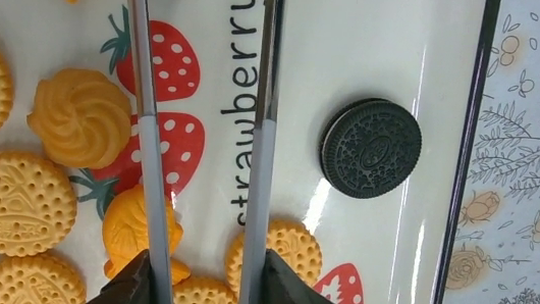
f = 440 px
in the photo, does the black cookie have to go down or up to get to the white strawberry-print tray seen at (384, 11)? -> up
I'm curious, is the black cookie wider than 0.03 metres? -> yep
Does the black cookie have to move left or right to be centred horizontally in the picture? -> left
